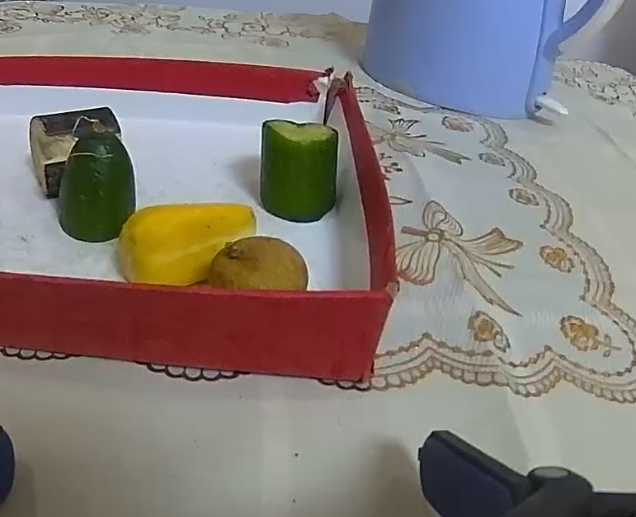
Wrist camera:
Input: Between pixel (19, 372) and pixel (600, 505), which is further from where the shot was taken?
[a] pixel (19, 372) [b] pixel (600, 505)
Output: [a]
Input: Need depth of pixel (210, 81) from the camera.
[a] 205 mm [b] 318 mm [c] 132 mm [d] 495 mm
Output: [b]
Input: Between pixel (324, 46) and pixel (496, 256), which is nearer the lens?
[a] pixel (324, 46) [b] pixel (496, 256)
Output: [b]
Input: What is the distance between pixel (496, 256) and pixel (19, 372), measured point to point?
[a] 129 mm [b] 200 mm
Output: [b]
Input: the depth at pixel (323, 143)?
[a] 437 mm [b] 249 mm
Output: [b]
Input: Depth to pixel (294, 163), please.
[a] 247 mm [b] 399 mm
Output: [a]
